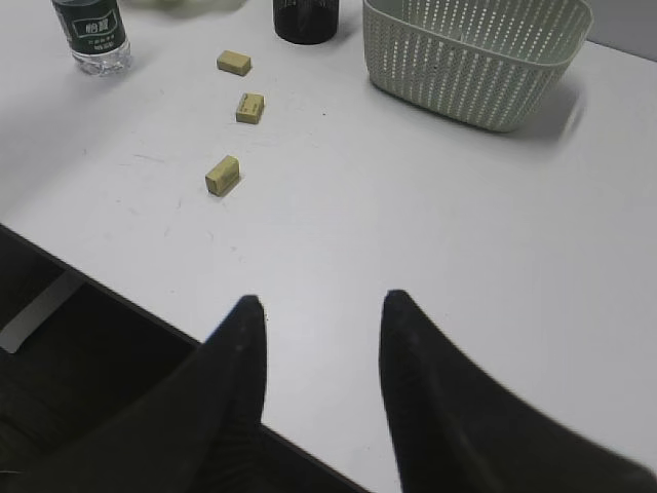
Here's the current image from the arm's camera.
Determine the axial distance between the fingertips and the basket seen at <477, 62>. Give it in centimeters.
36.6 centimeters
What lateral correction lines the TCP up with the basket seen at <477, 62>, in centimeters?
14.1 centimeters to the right
